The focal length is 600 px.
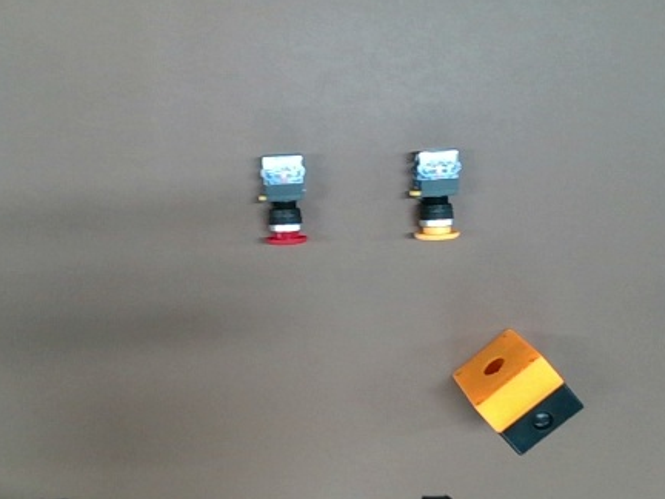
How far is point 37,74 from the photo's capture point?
496 mm

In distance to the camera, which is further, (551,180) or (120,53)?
(551,180)

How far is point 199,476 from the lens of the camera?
58.1 centimetres

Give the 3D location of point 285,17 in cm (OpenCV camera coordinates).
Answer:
(-4.0, -19.1, 50.5)

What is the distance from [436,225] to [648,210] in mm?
204

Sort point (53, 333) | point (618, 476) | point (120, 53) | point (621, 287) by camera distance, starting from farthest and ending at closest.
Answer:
point (618, 476) > point (621, 287) > point (53, 333) > point (120, 53)

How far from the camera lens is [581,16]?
0.53 metres

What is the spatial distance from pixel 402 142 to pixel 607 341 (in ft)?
0.91

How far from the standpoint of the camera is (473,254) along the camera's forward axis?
22.07 inches

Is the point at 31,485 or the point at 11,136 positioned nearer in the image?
the point at 11,136

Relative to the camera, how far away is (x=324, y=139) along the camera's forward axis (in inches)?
20.77

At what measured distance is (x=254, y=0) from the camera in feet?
1.64

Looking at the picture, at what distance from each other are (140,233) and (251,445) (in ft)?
0.77

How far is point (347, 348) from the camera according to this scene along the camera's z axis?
0.57m

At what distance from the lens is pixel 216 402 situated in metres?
0.57

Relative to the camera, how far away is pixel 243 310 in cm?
55.2

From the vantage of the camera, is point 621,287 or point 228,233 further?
point 621,287

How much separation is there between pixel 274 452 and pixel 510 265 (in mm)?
291

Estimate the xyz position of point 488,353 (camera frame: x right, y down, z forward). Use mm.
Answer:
(146, 98, 567)

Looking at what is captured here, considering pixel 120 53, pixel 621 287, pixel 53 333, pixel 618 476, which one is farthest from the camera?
pixel 618 476

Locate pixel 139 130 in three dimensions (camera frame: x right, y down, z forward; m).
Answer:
(-0.167, -0.103, 0.512)

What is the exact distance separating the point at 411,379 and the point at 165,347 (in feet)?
0.79

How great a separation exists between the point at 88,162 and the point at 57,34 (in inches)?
4.19
